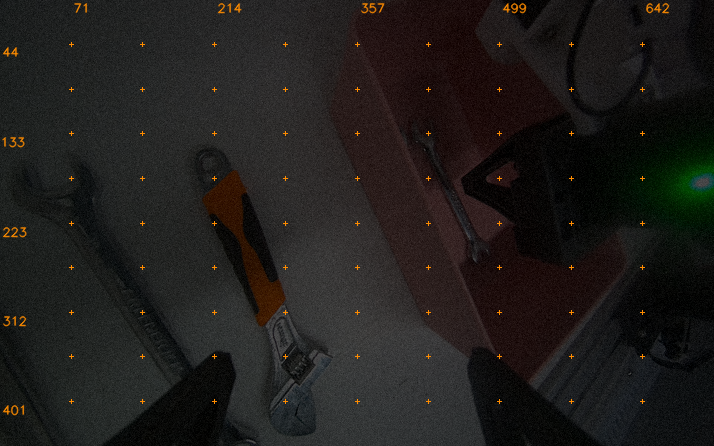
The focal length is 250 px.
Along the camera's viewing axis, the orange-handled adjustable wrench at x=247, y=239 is 7 inches out.
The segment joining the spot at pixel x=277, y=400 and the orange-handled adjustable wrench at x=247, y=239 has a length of 4 inches.
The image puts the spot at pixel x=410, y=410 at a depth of 9 inches.
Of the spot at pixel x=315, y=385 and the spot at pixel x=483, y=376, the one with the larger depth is the spot at pixel x=315, y=385.
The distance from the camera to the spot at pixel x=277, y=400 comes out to 7 inches.
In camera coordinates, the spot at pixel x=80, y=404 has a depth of 6 inches.
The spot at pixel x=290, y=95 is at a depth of 8 inches.
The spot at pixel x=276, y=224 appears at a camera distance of 8 inches.
